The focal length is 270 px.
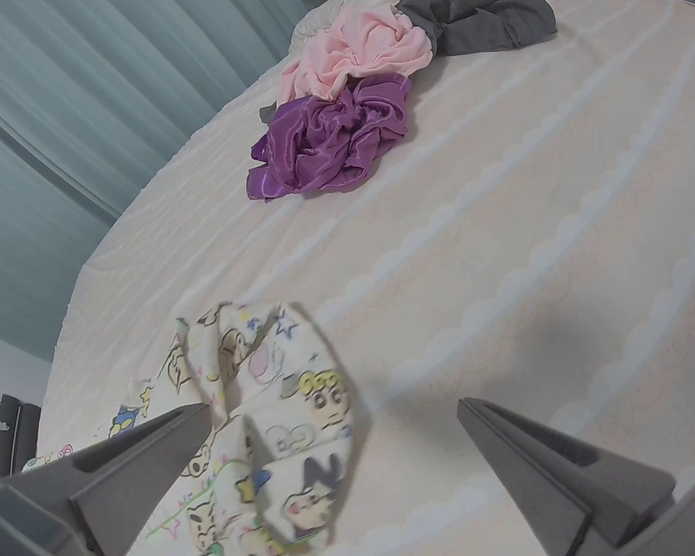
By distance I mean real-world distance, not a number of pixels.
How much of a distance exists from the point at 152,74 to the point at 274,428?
1559 mm

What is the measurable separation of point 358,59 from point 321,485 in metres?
0.418

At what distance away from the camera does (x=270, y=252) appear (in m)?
0.280

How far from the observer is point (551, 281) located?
0.144 metres

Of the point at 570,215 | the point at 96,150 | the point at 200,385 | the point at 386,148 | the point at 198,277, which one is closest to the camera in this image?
the point at 570,215

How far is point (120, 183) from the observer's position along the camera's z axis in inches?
44.43

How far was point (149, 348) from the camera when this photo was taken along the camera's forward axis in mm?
311

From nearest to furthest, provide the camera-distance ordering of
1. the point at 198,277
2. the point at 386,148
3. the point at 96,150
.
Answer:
the point at 386,148
the point at 198,277
the point at 96,150

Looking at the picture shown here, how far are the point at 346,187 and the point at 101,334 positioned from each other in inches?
23.33

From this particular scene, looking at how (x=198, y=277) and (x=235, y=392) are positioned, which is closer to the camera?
(x=235, y=392)

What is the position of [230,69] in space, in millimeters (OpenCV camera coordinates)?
(-568, -1041, 1069)

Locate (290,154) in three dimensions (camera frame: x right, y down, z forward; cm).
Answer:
(-6.0, -13.2, 27.2)

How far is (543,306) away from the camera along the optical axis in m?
0.140

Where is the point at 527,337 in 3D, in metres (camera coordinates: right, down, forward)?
(0.102, 0.034, 0.138)

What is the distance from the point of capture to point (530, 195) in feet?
0.574

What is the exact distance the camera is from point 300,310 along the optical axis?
0.735 feet

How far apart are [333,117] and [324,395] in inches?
9.84

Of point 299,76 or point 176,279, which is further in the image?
point 176,279

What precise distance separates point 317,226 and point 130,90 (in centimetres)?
145.3

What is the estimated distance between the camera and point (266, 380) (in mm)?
204

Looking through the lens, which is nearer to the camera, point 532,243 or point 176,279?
point 532,243

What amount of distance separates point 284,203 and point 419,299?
21.1cm

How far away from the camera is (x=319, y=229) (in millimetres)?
262
